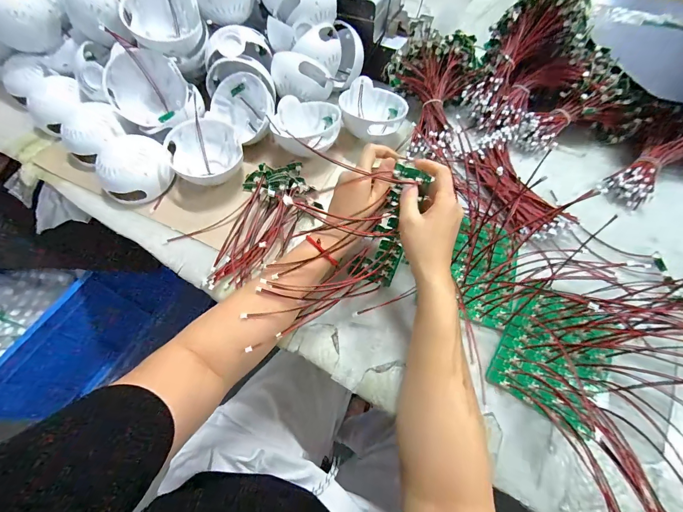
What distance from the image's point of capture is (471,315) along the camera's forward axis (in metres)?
0.435

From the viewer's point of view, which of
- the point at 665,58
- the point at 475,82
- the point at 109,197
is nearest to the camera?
the point at 109,197

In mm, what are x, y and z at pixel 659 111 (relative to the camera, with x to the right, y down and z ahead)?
(544, -247, 543)

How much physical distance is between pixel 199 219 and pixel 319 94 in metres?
0.305

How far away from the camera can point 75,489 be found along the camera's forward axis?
224 millimetres

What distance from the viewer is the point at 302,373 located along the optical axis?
553 mm

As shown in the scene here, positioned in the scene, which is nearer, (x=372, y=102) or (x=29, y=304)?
(x=372, y=102)

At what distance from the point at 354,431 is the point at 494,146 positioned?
23.60 inches

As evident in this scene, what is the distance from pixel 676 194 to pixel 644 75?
0.452m

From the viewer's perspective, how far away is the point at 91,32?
0.519 metres

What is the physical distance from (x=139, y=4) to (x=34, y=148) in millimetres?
301

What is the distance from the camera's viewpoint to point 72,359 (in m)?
0.709

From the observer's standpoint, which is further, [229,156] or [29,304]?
[29,304]

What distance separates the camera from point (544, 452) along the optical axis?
36.6 cm

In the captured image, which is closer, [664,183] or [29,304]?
[664,183]

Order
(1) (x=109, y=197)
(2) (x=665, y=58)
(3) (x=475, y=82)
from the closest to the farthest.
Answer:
(1) (x=109, y=197), (3) (x=475, y=82), (2) (x=665, y=58)

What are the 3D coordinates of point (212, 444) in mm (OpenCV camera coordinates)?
(-209, 305, 513)

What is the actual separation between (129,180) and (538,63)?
0.715m

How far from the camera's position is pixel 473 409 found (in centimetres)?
32.3

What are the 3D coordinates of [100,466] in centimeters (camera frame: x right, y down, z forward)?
(-18.1, 15.9, 23.9)

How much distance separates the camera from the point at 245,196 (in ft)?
1.667

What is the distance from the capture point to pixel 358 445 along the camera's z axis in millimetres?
636

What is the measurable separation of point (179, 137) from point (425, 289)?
437 millimetres
